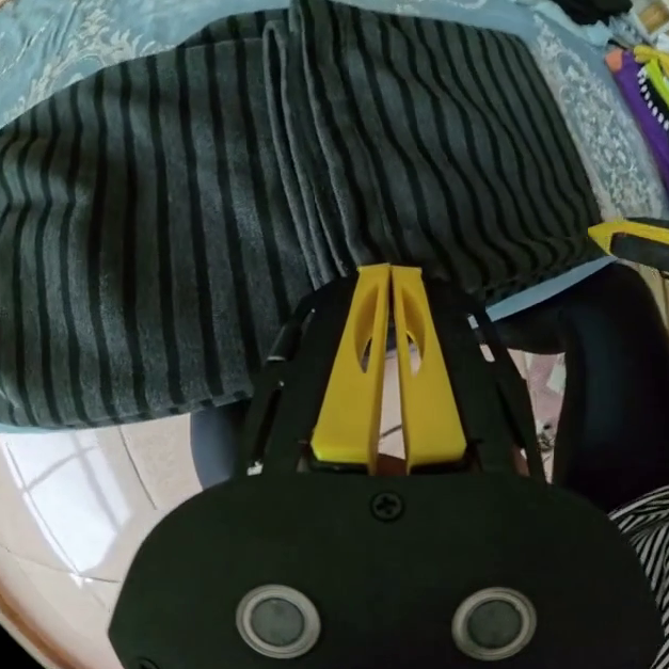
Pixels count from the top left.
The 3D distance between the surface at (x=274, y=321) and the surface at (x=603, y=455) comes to 0.45m.
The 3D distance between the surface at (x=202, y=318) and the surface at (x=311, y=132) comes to 0.17m.
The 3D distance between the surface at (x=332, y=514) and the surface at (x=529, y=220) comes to 0.32m.
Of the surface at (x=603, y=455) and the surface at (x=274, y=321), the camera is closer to the surface at (x=274, y=321).
